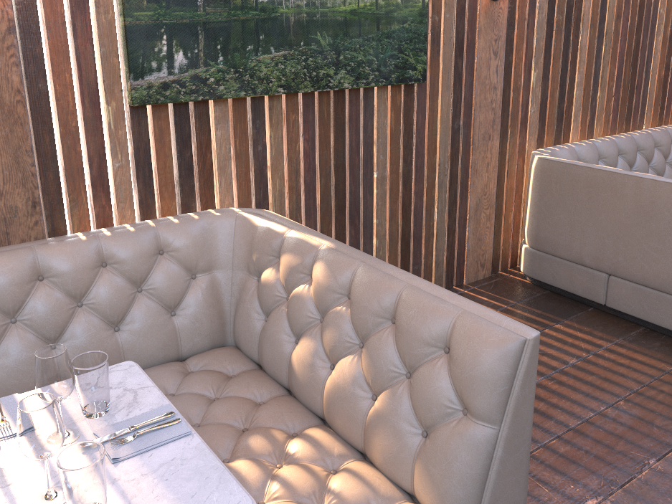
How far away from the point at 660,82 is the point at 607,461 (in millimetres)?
3586

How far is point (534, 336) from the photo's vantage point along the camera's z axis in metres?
1.72

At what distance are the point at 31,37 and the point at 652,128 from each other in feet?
14.5

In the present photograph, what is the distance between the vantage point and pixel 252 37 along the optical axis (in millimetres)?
2797

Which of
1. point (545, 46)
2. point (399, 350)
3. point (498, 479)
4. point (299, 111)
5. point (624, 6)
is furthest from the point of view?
point (624, 6)

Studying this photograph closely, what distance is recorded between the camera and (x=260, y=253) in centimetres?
267

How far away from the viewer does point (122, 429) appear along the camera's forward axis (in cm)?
165

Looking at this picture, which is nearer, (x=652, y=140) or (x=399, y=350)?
(x=399, y=350)

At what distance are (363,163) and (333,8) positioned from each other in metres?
0.85

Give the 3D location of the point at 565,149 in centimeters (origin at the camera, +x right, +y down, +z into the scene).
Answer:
(153, -68, 420)

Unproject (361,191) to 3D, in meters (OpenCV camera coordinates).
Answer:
(0.14, -0.34, 3.52)

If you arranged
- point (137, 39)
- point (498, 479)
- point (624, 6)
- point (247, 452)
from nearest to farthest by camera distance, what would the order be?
point (498, 479) < point (247, 452) < point (137, 39) < point (624, 6)

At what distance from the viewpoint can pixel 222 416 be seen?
91.8 inches

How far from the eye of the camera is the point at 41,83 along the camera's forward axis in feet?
7.94

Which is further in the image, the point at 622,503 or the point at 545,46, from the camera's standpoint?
the point at 545,46

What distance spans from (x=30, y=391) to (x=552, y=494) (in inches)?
71.8

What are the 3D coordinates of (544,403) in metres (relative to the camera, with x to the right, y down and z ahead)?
(0.95, 0.68, 2.94)

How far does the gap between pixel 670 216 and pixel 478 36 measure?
1459 mm

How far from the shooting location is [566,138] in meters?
4.46

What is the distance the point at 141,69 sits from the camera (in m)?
2.56

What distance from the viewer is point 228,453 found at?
2.18 meters

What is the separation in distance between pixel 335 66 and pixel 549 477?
6.73 feet
